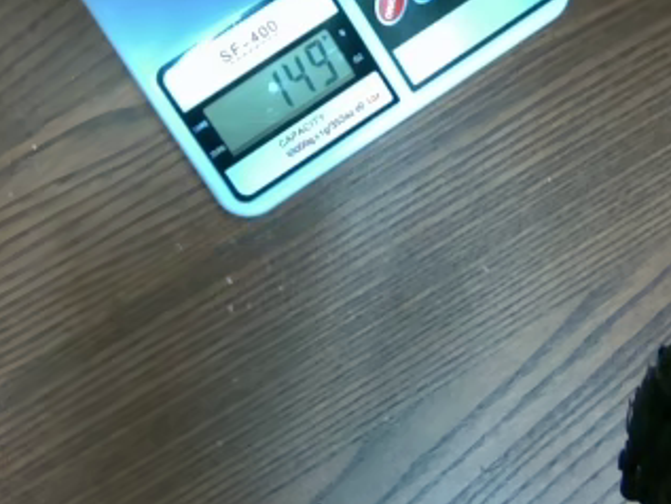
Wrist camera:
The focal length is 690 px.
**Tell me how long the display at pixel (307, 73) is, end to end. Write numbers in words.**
Five centimetres

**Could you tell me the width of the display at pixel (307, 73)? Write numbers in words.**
Two centimetres

